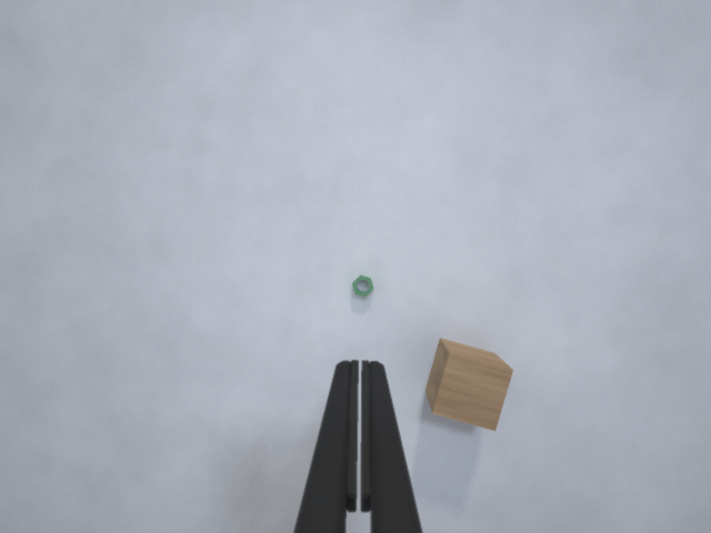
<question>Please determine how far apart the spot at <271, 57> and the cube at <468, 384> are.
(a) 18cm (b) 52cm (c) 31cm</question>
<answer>a</answer>
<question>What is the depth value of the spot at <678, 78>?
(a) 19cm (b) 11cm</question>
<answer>a</answer>
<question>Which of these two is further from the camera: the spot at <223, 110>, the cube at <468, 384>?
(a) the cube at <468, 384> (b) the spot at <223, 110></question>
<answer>b</answer>
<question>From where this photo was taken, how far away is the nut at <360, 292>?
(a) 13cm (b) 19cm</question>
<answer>b</answer>
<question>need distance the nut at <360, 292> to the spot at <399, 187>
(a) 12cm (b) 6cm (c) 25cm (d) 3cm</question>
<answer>b</answer>
